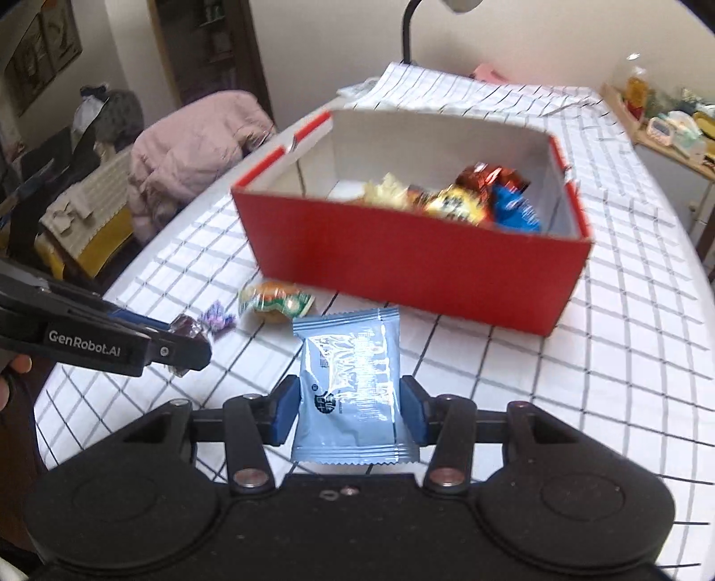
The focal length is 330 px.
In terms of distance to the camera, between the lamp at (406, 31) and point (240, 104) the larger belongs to point (240, 104).
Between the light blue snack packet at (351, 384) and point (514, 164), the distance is 0.346 m.
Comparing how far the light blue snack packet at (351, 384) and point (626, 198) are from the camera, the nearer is the light blue snack packet at (351, 384).
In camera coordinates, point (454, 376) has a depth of 0.245 m.
